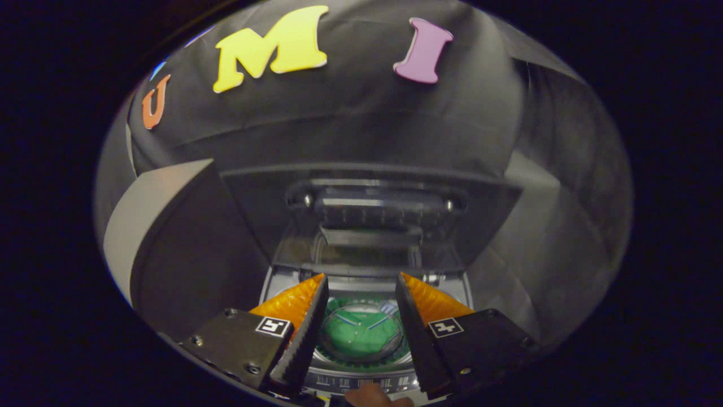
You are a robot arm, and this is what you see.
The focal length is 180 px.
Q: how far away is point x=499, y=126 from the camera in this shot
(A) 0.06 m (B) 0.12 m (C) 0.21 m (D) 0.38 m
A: D
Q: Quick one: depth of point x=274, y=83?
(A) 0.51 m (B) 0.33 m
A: B
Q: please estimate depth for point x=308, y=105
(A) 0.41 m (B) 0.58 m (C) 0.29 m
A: A
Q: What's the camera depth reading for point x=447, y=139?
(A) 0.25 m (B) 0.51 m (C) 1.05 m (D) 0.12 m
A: B
